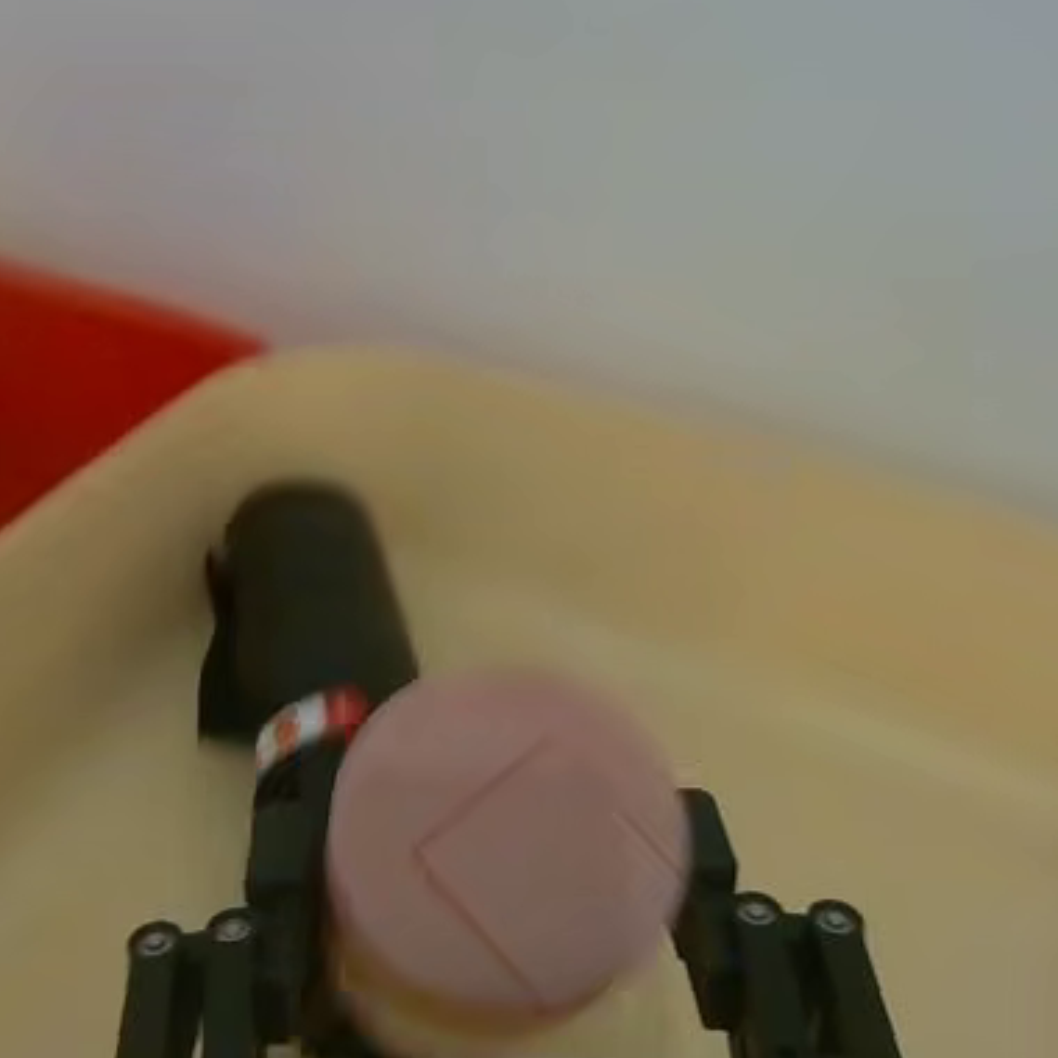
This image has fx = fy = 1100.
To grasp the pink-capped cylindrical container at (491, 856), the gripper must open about 50 millimeters.
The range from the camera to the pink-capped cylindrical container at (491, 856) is 153 millimeters.
